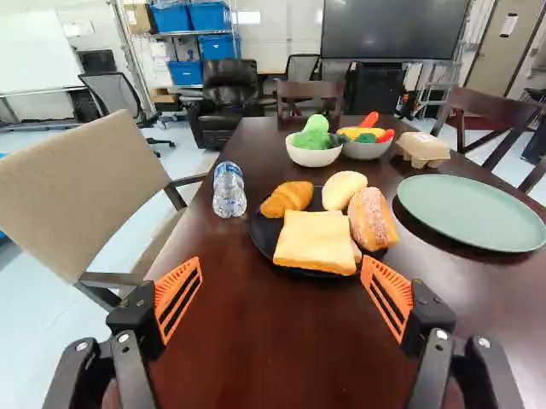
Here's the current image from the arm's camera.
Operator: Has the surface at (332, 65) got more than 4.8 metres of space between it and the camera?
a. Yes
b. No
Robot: b.
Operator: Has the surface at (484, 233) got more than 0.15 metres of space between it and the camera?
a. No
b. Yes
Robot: b.
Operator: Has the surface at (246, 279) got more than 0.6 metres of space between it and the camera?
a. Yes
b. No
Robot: b.
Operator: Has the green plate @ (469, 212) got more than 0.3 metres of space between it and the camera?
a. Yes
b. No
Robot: a.
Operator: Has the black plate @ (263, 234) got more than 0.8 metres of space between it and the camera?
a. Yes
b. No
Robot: b.
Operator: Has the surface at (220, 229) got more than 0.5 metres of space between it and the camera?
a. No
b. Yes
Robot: a.
